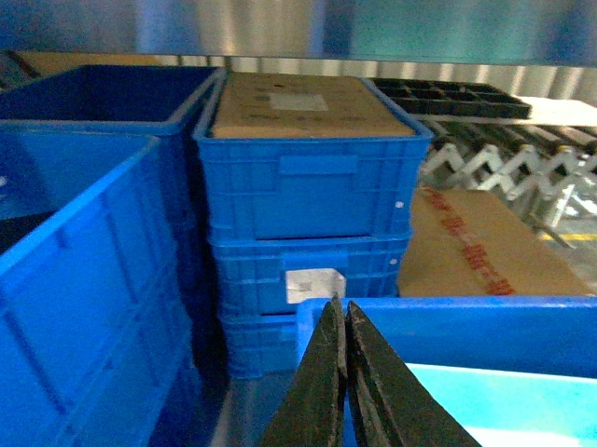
- Estimate how far the surface at <29, 398> lies from the surface at <140, 377> in the physical scene. I need it in meters. Answer in a sentence.
- The direct distance between the surface at <140, 377> and the surface at <29, 398> works out to 0.188 m.
- Which is closest to the camera between the surface at <153, 138> and the surface at <289, 117>? Answer in a sentence.
- Checking the surface at <153, 138> against the surface at <289, 117>, the one with less depth is the surface at <153, 138>.
- Assess if the surface at <140, 377> is at a larger distance from the camera than the surface at <29, 398>. Write 1 for yes and 0 for no.
- 1
- camera distance: the surface at <329, 196> less than the surface at <190, 415>? Write 1 for yes and 0 for no.
- 1
- Could you estimate how far the surface at <417, 284> is from the camera (meters)? Answer in a sentence.
- The camera is separated from the surface at <417, 284> by 0.713 m.
- So how far is the surface at <417, 284> from the surface at <153, 138> (meters)? Answer in a sentence.
- A straight line from the surface at <417, 284> to the surface at <153, 138> would be 0.513 m long.
